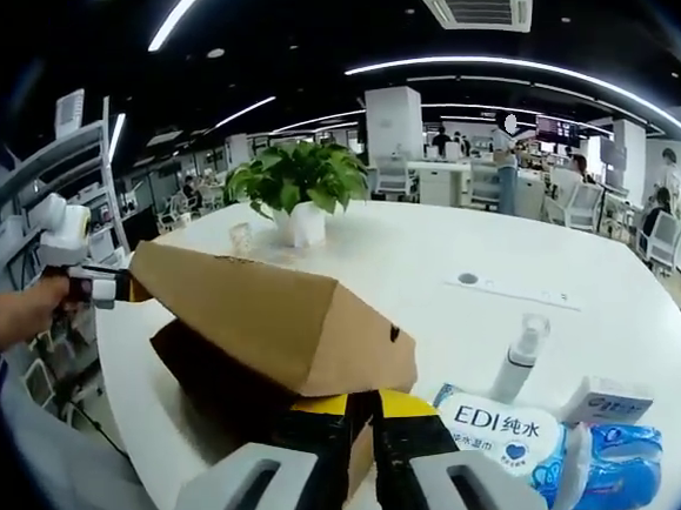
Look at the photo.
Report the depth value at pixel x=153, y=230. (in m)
2.04 m

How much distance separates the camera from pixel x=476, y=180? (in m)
2.61 m

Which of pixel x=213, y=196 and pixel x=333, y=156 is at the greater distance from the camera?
pixel x=213, y=196

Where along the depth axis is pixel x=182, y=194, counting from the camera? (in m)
4.76 m

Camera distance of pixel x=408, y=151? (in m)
4.83 m

